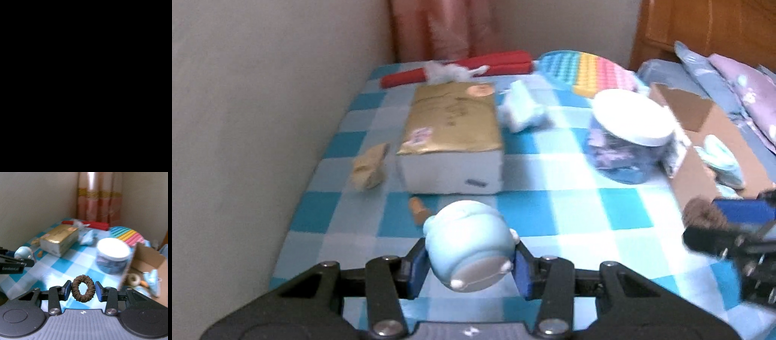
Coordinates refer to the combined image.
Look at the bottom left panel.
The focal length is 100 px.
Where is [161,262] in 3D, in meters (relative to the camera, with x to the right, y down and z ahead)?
(0.292, 0.020, 0.272)

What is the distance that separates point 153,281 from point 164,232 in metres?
1.097

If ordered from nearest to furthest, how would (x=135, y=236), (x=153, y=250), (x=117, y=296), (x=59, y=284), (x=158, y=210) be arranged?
(x=117, y=296), (x=59, y=284), (x=153, y=250), (x=135, y=236), (x=158, y=210)

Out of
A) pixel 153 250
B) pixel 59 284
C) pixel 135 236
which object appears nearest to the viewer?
pixel 59 284

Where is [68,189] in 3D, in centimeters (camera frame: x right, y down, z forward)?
(-10.2, -44.7, 53.1)

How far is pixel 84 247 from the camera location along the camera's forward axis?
37.9 cm

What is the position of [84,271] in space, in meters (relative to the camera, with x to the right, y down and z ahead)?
(0.002, 0.048, 0.289)

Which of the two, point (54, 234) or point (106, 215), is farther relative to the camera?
point (106, 215)

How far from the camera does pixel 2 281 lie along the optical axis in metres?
0.229

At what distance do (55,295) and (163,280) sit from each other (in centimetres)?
29.6

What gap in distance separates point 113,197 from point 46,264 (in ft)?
2.512

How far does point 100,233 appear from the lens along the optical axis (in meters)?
0.477

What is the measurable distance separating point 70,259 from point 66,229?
0.121 m

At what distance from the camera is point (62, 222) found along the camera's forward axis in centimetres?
55.0

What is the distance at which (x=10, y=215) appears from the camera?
272 mm

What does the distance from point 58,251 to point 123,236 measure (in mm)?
326

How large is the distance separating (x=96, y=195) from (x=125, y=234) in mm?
310

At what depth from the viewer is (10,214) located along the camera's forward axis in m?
0.275

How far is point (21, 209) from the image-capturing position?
312mm

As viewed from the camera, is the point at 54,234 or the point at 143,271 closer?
the point at 143,271

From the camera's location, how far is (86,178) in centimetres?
51.9

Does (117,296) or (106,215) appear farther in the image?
(106,215)

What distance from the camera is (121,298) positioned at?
0.280ft
